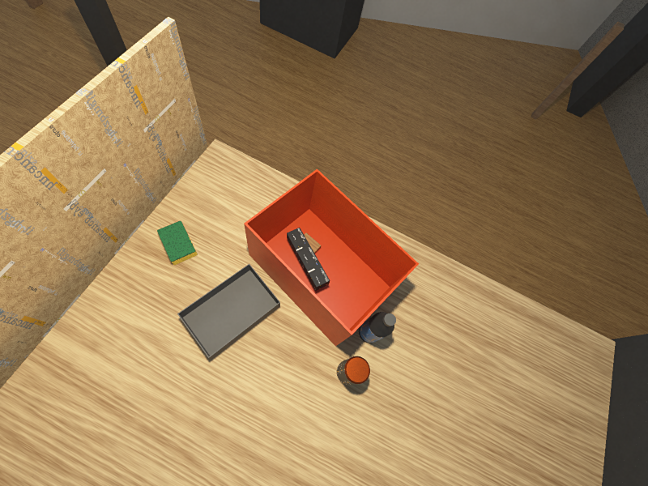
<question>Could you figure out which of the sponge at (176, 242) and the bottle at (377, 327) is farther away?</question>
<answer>the sponge</answer>
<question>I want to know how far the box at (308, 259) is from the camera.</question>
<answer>1002 mm</answer>
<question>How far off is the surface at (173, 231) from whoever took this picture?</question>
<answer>1016 mm</answer>
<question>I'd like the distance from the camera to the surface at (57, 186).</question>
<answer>776 mm</answer>
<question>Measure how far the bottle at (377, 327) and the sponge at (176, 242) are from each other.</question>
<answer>625 mm</answer>
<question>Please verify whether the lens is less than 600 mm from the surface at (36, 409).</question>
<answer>no</answer>
